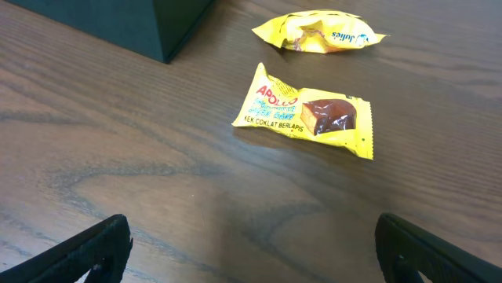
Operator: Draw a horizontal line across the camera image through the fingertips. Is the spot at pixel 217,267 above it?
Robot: No.
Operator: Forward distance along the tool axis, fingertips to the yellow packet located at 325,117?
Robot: 11.3 centimeters.
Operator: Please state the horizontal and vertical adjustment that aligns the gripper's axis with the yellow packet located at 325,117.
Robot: Right by 5.8 centimeters; up by 0.6 centimeters.
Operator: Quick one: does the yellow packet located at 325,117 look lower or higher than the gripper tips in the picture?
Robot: Higher.
